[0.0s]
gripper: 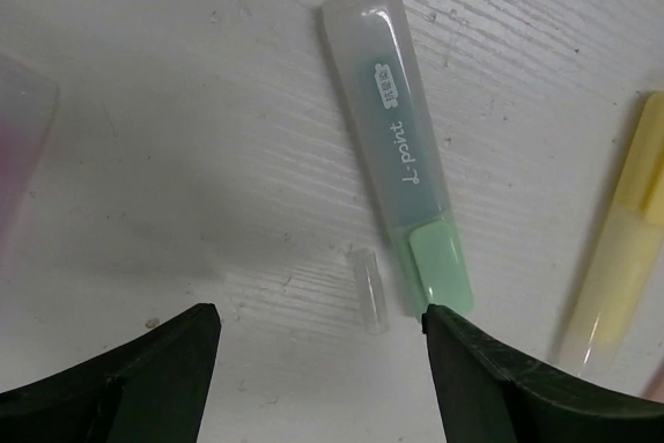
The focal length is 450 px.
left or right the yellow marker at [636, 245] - right
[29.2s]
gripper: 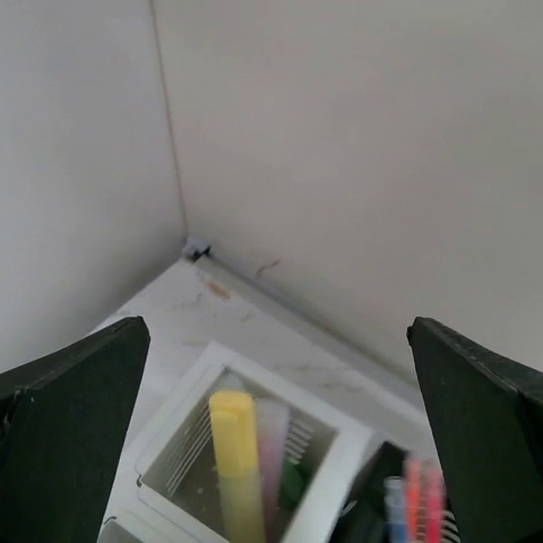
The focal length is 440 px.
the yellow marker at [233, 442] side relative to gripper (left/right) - left
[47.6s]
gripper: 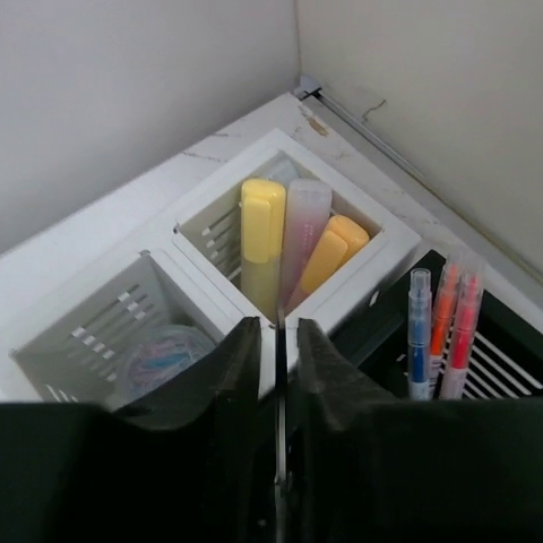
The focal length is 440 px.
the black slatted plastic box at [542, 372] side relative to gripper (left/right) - right
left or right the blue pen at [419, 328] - right
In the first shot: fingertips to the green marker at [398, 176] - 5.2 cm
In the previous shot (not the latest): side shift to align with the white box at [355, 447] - right: 3.8 cm
